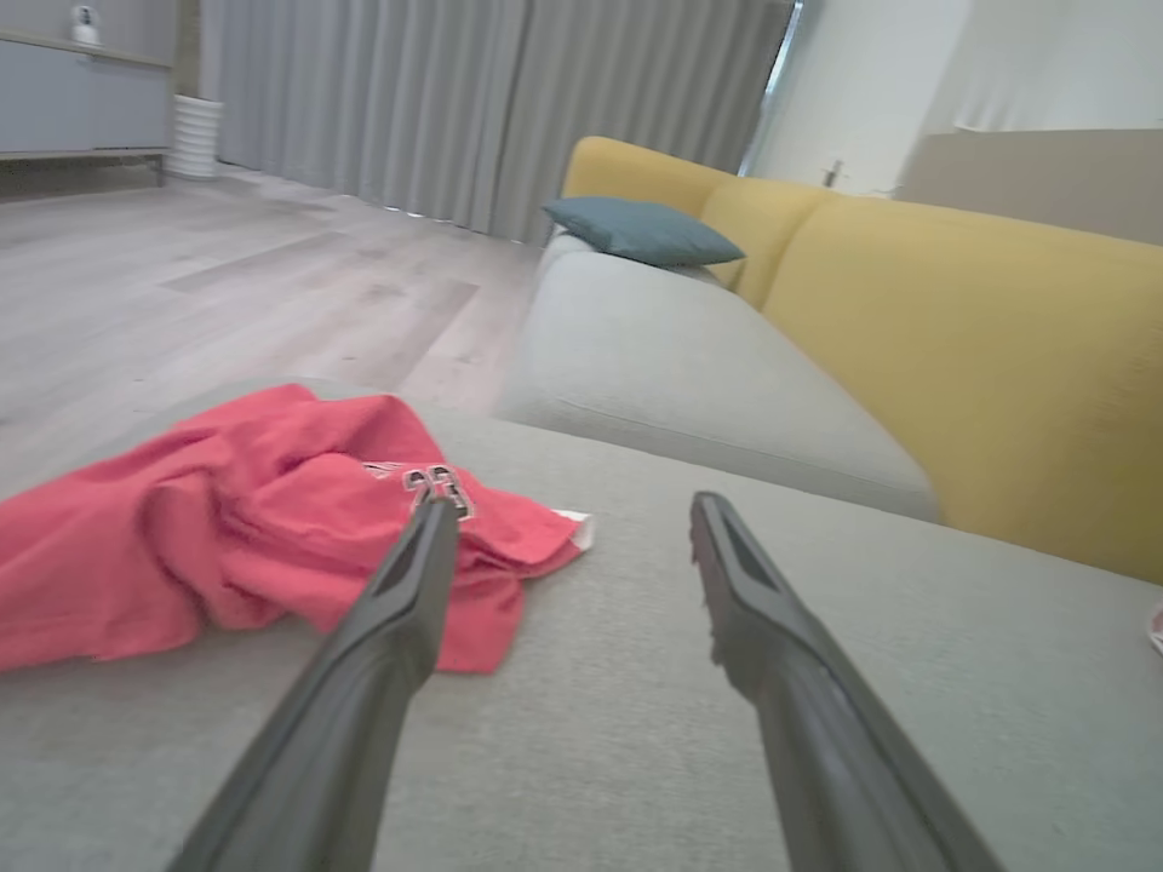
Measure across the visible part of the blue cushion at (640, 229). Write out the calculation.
True size ≈ 63.4 cm
Endpoints: (547, 205), (742, 257)
Size in the image = √((742 - 547)² + (257 - 205)²) = 202 px
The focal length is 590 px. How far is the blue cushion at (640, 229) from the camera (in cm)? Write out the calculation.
Distance = focal length · true size / size in the image = 590 · 63.4 / 202 = 185.2 cm
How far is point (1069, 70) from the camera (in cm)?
147.5
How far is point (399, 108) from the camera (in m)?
3.339
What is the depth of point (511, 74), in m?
3.264
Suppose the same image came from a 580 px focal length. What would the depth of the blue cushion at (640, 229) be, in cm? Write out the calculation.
Distance = focal length · true size / size in the image = 580 · 63.4 / 202 = 182.0 cm
